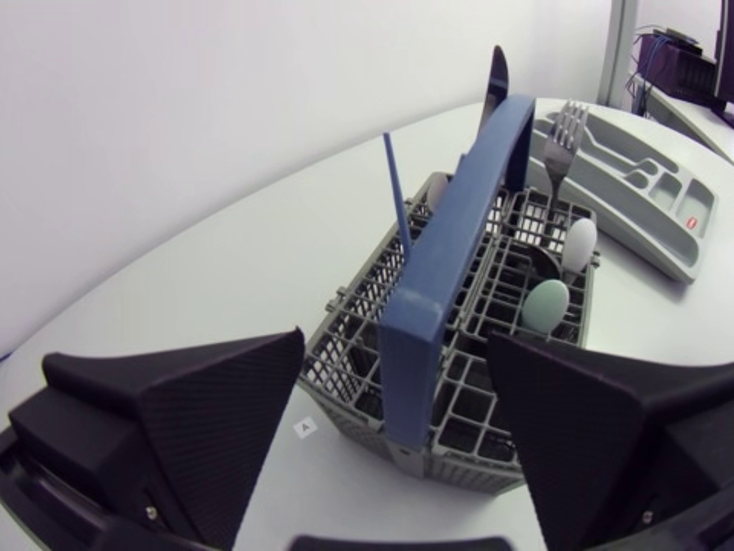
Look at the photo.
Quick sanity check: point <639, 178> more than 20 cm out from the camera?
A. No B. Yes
B

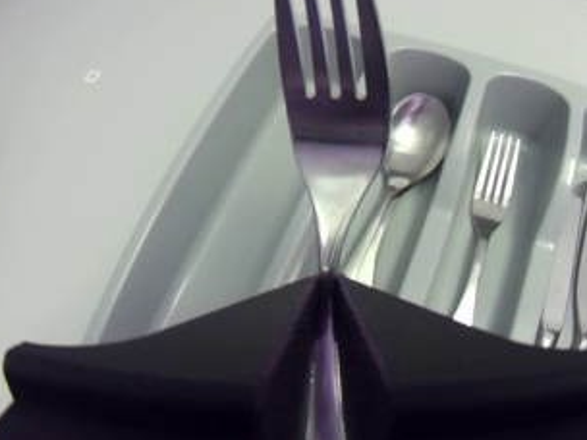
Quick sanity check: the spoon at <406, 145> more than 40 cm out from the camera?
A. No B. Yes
A

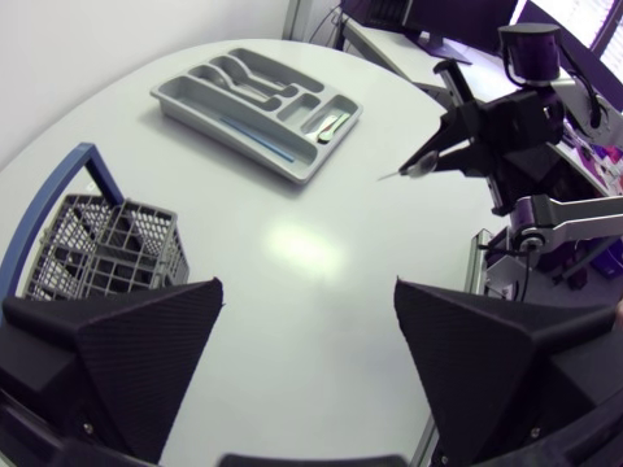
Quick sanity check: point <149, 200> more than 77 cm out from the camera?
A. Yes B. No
B

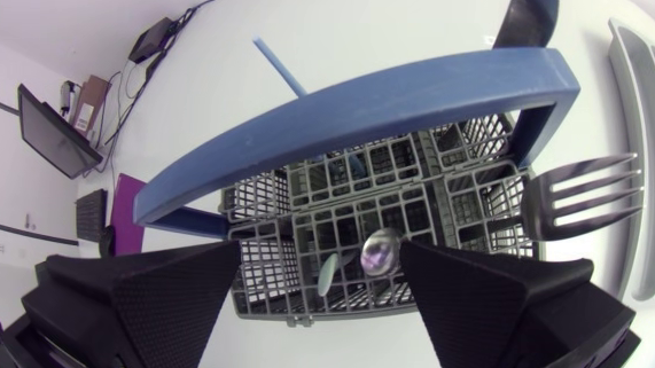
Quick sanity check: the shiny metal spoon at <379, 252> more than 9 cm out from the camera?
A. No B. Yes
B

